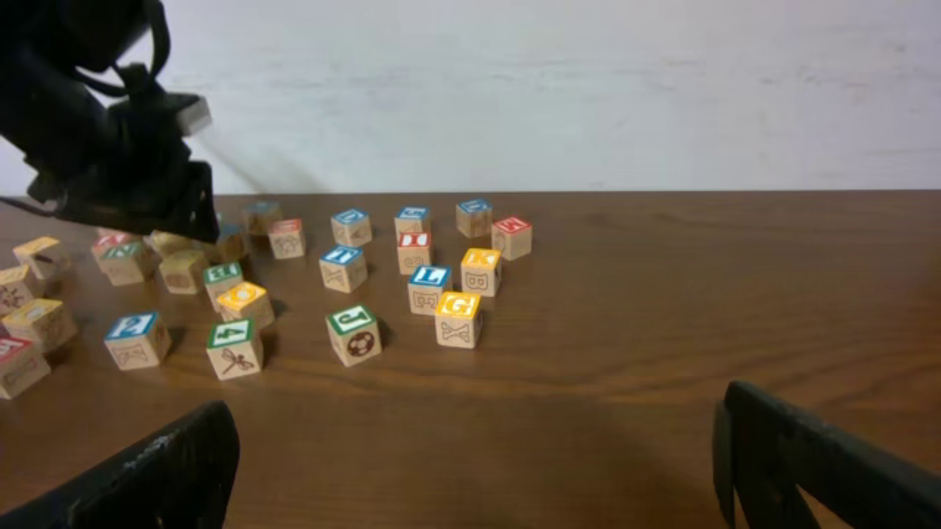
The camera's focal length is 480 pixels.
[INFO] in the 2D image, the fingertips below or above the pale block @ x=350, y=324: below
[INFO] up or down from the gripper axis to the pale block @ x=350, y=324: down
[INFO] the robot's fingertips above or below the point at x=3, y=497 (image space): above
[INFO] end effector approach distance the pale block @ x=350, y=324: 22 cm
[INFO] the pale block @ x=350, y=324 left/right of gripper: left
